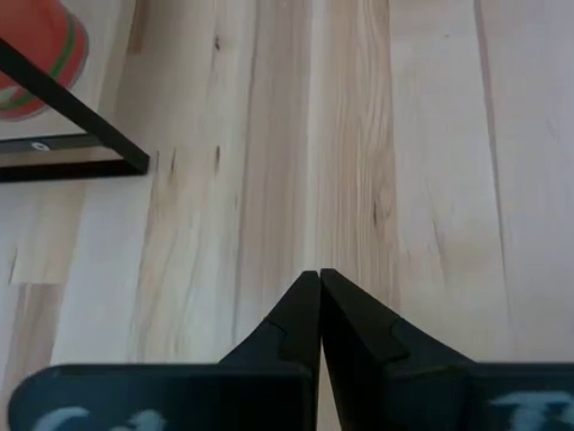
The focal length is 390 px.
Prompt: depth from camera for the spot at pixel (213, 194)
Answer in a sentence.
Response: That's 210 mm.

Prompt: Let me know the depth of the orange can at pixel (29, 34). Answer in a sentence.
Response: The orange can at pixel (29, 34) sits about 169 mm away.

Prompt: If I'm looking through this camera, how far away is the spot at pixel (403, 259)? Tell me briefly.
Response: 180 mm or so.

